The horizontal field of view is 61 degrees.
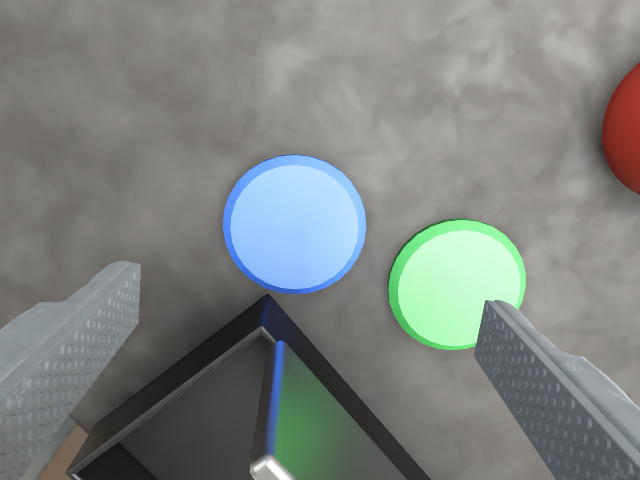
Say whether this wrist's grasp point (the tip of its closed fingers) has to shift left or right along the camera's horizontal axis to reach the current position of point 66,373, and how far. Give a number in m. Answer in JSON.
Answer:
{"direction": "left", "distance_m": 0.062}

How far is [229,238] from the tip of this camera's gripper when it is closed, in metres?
0.131

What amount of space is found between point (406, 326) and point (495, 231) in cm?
8.0

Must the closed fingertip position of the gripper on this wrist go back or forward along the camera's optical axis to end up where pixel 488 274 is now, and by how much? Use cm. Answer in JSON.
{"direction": "forward", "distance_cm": 12.6}

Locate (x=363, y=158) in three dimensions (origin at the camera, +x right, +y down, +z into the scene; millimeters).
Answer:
(26, -48, 322)

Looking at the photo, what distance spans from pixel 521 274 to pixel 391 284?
0.080 metres

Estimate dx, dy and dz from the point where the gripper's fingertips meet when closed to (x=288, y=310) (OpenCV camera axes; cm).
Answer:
(-1.7, 1.8, 14.0)

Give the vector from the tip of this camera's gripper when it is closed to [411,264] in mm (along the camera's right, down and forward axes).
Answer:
(58, -12, 123)

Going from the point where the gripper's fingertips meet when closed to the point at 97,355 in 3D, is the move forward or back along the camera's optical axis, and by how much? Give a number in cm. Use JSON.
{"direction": "back", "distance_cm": 4.4}

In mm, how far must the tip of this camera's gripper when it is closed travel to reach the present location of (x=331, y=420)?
90

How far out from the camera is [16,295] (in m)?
0.339

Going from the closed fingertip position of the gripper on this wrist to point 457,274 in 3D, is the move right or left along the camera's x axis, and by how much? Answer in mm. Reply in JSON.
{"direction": "right", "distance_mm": 87}

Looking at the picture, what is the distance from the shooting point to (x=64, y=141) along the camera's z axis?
1.035ft

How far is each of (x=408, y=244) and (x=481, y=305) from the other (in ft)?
0.198

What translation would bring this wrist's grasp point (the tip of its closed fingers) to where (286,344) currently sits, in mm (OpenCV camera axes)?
(-15, 28, 81)

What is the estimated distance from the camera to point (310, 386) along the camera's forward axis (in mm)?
277

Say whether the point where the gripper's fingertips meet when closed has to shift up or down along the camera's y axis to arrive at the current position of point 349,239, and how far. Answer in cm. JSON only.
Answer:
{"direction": "up", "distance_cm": 2.7}

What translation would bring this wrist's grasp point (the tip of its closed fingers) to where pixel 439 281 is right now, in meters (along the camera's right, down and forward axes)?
(0.076, -0.002, 0.126)

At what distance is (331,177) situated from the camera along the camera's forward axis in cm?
31.4

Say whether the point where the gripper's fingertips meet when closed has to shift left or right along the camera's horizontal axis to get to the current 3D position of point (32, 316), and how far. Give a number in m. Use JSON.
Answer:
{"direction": "left", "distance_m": 0.073}
